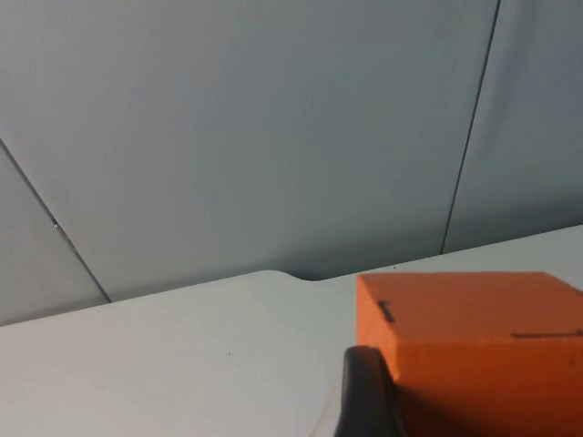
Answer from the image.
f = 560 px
Depth comparison between the point at (446, 177) and the point at (92, 152): which is farther? Answer: The point at (446, 177)
Which is further off, the point at (552, 253) or the orange cube located at (465, 337)? Answer: The point at (552, 253)
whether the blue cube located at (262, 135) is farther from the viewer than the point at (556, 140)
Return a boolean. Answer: Not in the image
